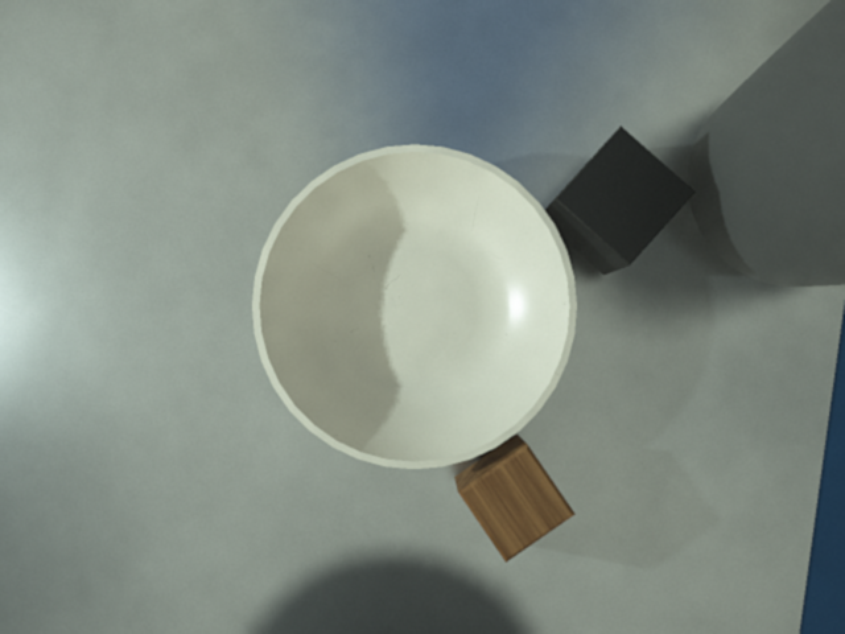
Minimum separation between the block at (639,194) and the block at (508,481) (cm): 8.2 cm
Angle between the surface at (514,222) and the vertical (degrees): 39°
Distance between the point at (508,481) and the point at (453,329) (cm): 7.2 cm
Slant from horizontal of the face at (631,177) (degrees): 0°
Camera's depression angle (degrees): 88°
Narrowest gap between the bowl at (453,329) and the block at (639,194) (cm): 0.4 cm
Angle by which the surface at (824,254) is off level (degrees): 88°
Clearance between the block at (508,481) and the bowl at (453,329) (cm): 0.6 cm
